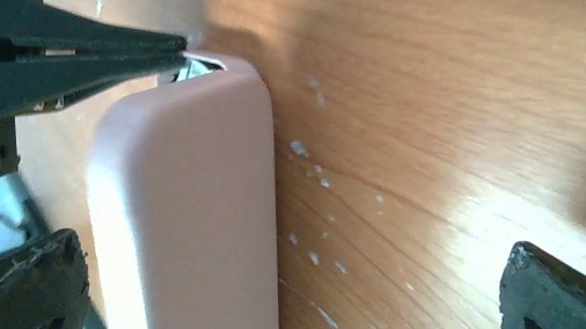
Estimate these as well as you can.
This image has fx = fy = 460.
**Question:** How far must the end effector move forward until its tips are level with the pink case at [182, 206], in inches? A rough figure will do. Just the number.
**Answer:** 1

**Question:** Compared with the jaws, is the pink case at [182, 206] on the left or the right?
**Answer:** left

